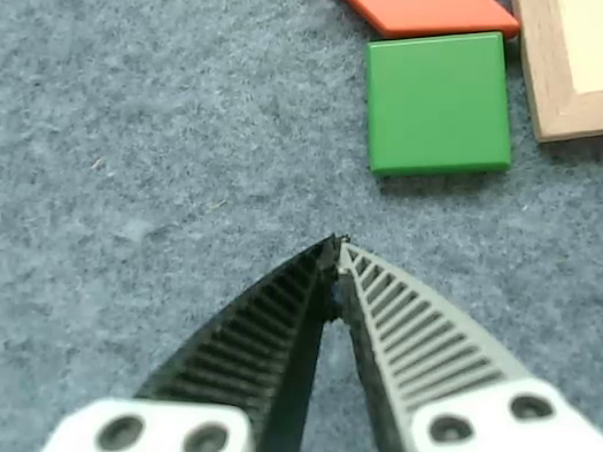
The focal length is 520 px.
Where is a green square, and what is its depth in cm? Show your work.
Location: (438, 96)
Endpoints: (369, 108), (507, 100)
Size in the image = sqrt((507 - 369)^2 + (108 - 100)^2) = 138 px
Actual size: about 3.4 cm
Depth = focal length * actual size / size in the image = 520 * 3.4 / 138 = 12.8 cm
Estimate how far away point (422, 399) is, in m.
0.08
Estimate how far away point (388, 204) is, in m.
0.14
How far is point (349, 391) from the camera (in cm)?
13.5
